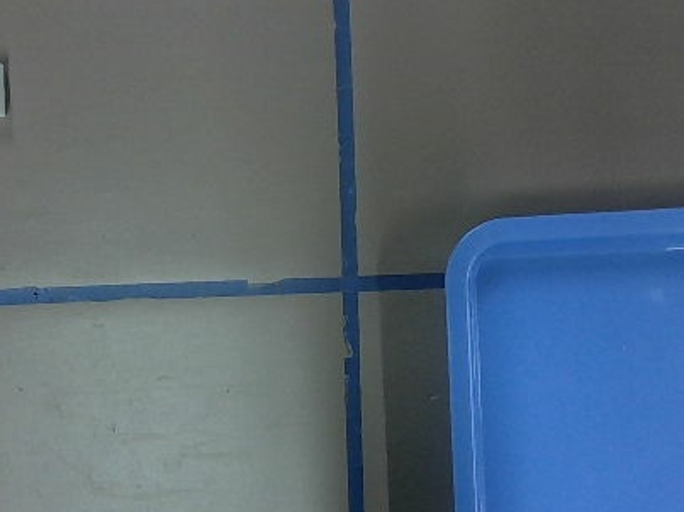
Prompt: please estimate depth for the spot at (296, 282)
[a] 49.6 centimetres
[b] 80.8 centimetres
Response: a

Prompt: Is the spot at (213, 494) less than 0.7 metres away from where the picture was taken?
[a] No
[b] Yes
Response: b

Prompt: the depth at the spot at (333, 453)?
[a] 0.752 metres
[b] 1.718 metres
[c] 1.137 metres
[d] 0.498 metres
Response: d

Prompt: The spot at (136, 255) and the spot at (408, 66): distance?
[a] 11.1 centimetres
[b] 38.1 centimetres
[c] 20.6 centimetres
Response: c

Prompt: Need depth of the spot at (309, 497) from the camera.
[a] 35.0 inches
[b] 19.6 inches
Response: b

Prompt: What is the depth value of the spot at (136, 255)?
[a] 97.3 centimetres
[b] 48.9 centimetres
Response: b

